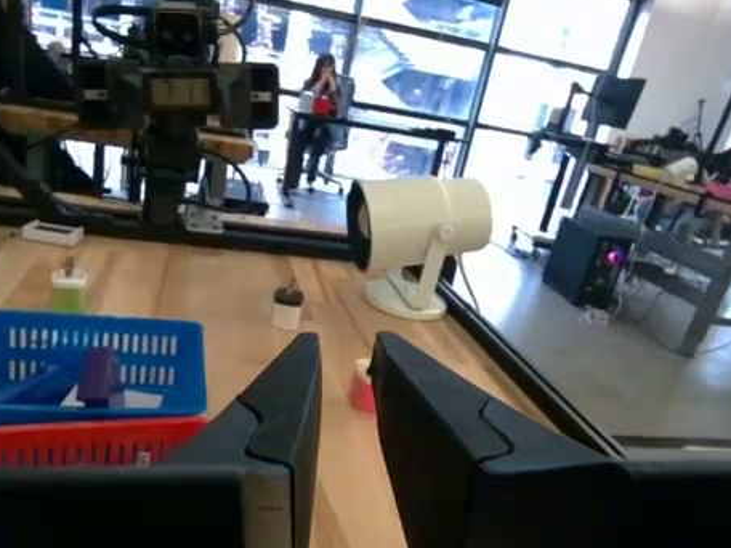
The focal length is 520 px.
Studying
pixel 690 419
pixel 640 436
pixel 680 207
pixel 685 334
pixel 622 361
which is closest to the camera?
pixel 640 436

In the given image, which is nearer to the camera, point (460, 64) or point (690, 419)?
point (690, 419)

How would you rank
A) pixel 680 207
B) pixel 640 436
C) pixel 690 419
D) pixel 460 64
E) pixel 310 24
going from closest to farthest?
pixel 640 436
pixel 690 419
pixel 680 207
pixel 310 24
pixel 460 64

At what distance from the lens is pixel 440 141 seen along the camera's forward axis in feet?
13.993

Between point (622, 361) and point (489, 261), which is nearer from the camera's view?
point (622, 361)

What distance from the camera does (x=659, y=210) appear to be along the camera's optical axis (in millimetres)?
3468

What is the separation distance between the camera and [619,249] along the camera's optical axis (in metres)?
3.286

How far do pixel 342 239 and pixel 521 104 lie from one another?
13.316ft

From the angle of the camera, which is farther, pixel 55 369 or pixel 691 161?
pixel 691 161

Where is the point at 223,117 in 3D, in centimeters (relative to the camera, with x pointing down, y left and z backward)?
(-14.1, 12.8, -45.7)

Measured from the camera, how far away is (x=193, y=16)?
467 mm

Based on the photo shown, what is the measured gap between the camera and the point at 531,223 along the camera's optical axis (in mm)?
4209

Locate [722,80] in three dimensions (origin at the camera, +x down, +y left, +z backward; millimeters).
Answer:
(-1294, -2368, -3741)

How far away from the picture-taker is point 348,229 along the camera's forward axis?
0.654 meters

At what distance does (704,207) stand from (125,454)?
10.928 feet

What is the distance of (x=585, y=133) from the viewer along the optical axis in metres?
3.748

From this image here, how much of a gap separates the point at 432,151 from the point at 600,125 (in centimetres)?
121.2

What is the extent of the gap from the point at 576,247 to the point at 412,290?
303.6 cm

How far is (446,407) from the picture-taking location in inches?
2.89

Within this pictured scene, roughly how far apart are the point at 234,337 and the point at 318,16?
3990 mm

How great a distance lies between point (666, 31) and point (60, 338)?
4.580 meters

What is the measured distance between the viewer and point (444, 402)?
0.075m

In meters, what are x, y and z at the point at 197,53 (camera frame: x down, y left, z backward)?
(-0.212, 0.161, -0.483)
